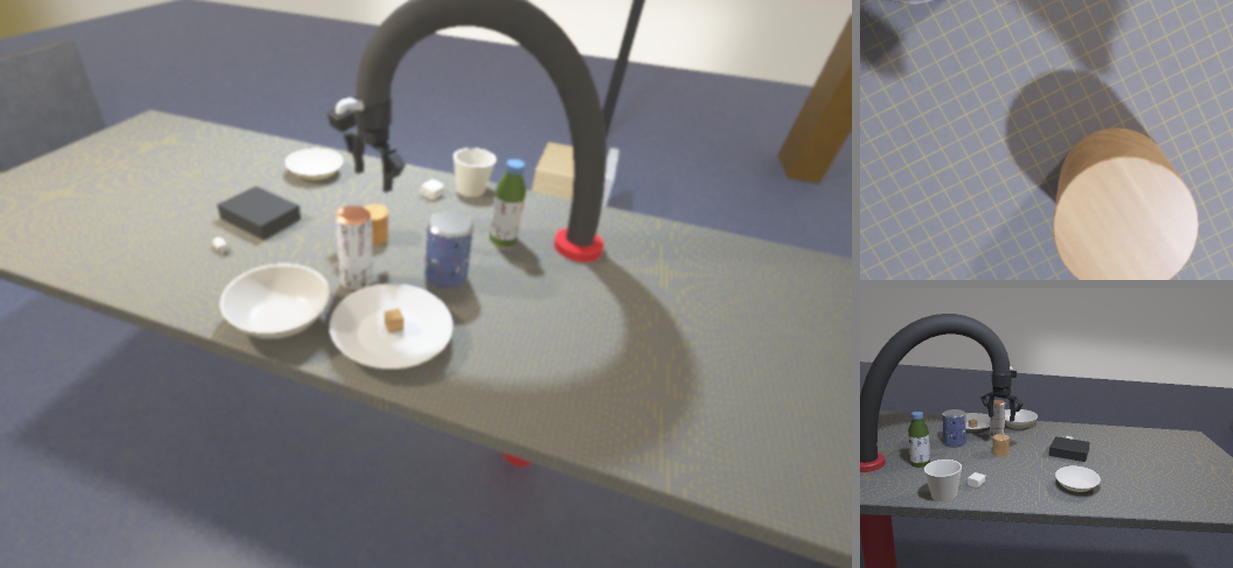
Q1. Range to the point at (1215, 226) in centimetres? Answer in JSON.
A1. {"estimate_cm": 24.3}

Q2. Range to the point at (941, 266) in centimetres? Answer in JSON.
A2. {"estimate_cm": 25.5}

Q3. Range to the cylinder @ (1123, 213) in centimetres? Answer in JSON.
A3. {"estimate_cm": 18.5}

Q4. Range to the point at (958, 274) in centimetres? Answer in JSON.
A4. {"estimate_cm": 25.5}

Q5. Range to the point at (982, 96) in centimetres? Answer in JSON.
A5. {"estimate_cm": 23.8}

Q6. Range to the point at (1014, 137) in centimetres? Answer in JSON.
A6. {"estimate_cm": 24.1}

